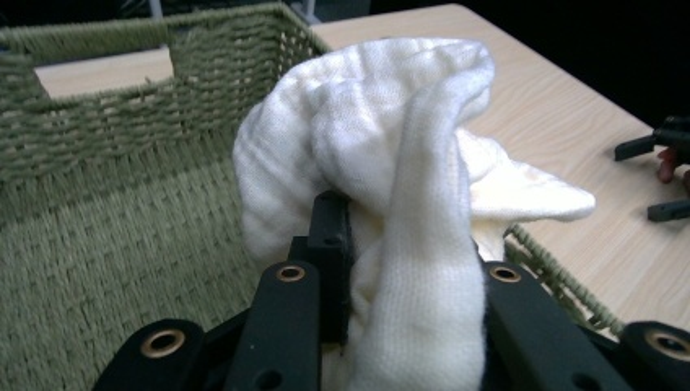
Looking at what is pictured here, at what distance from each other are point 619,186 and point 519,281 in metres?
0.447

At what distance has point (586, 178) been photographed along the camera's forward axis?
413 millimetres

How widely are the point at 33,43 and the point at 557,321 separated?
29.2cm

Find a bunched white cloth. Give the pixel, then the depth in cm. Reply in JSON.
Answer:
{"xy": [391, 163], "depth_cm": 9.1}

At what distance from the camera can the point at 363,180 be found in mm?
93

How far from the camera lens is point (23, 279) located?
0.229 meters

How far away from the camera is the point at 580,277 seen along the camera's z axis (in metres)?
0.320

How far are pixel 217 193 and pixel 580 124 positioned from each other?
0.480 meters

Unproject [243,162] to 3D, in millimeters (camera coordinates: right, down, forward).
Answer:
(-37, -12, 128)

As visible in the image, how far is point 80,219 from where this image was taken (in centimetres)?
26.2

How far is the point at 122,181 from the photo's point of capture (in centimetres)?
28.7

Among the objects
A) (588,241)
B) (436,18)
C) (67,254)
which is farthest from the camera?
(436,18)

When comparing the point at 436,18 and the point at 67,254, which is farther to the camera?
the point at 436,18

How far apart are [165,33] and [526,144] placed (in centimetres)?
39.8

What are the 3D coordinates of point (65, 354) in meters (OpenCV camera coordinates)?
(-0.166, 0.094, 0.209)

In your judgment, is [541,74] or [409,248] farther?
[541,74]

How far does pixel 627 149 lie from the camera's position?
0.430 m

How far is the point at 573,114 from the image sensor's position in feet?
1.627
